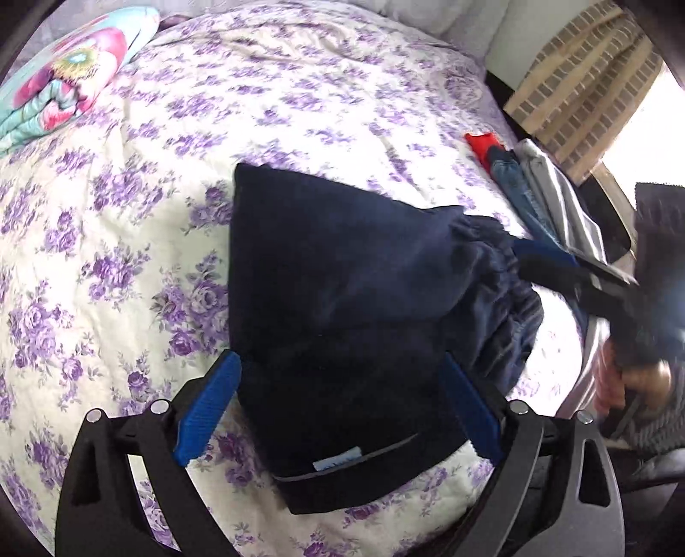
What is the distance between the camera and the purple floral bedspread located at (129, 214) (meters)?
0.173 meters
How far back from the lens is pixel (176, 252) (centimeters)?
17.6 centimeters
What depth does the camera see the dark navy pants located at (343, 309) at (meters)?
0.154 meters
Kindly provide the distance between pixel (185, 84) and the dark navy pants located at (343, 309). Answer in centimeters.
43.7 centimeters
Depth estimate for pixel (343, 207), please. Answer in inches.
6.4 inches
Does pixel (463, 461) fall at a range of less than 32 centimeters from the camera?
Yes
